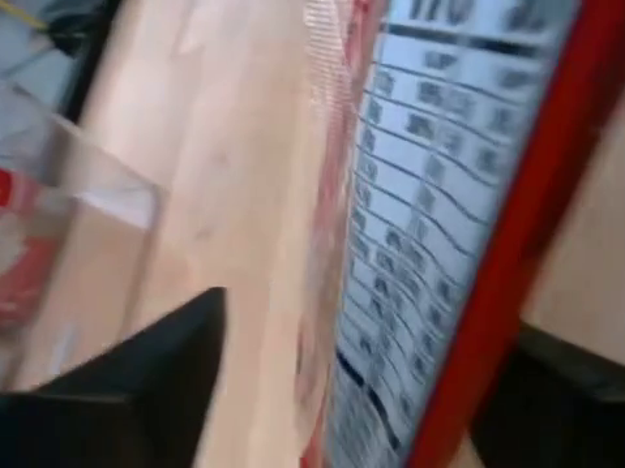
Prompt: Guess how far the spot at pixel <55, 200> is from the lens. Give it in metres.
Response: 0.315 meters

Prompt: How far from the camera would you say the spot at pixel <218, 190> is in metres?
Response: 0.251 meters

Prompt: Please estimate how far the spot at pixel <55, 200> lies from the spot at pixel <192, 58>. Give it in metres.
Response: 0.153 meters

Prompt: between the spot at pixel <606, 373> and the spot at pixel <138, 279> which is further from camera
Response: the spot at pixel <138, 279>

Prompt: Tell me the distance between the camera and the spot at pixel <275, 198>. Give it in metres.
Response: 0.225 meters

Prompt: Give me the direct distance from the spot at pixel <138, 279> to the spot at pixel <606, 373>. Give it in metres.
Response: 0.250 meters

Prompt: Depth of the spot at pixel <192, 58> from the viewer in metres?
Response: 0.325 meters

